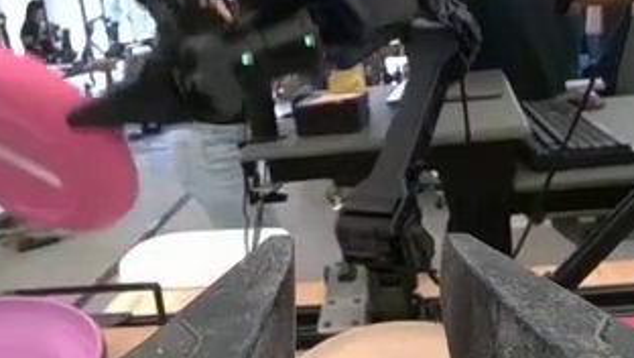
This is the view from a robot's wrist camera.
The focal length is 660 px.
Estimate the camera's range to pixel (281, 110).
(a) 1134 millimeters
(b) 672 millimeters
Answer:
a
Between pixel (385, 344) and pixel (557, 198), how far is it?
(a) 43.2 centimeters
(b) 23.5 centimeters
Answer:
a
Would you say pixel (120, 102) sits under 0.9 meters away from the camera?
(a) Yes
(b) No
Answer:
a
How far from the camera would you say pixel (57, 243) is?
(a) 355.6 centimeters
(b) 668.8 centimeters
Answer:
a
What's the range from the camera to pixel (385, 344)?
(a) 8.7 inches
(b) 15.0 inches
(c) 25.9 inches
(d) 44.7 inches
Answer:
c
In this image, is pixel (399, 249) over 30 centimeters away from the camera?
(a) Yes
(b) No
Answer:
a
